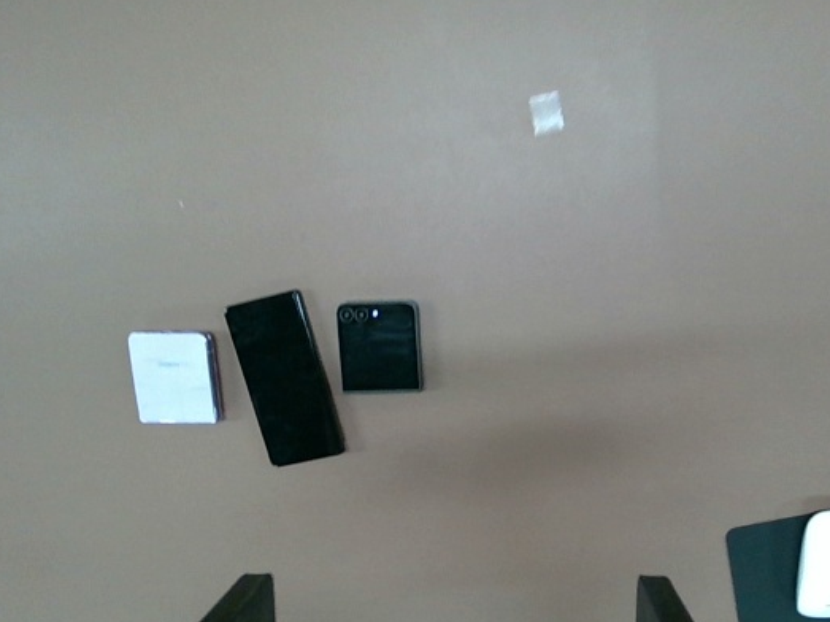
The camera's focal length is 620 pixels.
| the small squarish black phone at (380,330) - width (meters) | 0.073 |
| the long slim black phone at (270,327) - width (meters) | 0.073 |
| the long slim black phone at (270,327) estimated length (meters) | 0.157 |
